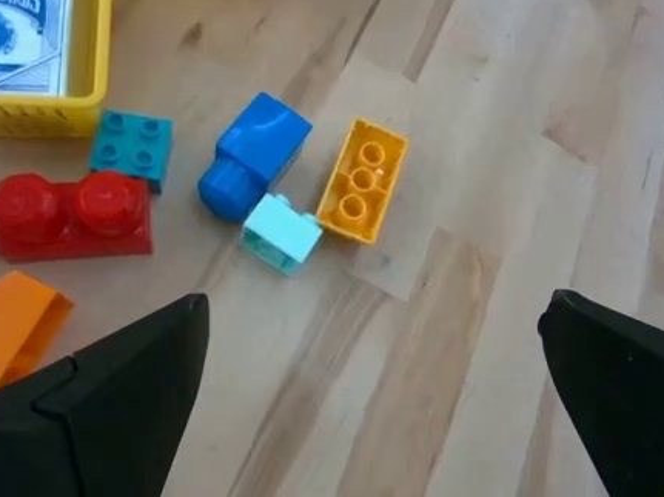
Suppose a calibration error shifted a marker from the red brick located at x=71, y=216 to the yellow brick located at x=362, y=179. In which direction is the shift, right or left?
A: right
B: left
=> A
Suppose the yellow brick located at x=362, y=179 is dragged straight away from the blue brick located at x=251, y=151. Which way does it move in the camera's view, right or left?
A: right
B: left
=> A
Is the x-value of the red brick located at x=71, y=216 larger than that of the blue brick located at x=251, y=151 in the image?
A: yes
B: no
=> B
